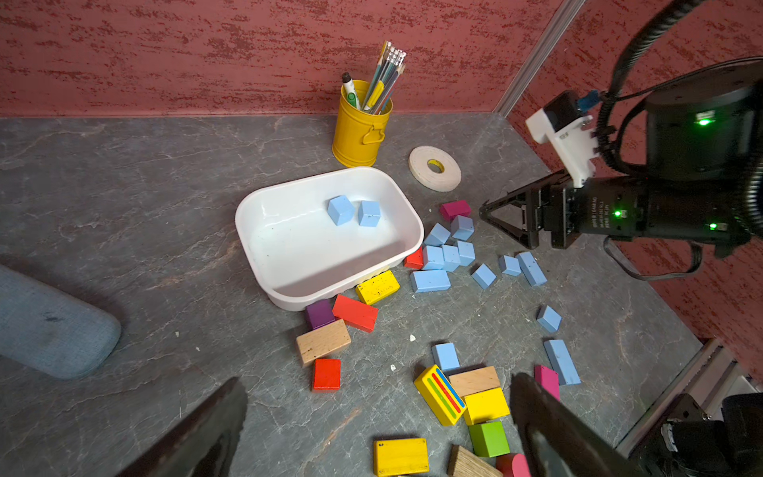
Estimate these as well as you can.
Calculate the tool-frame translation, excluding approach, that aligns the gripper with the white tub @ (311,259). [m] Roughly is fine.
0.10m to the left, 0.12m down
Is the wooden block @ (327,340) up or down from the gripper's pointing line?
Down
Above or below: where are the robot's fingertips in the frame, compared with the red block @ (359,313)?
Below
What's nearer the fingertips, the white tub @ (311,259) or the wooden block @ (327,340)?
The wooden block
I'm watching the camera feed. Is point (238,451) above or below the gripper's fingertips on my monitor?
Below
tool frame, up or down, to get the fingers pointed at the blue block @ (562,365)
Down
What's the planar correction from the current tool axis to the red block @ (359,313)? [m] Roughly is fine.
0.03m to the left, 0.16m down
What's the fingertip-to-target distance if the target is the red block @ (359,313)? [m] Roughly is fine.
0.27m
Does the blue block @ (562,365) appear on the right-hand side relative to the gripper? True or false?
True
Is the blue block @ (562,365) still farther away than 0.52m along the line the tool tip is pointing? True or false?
False
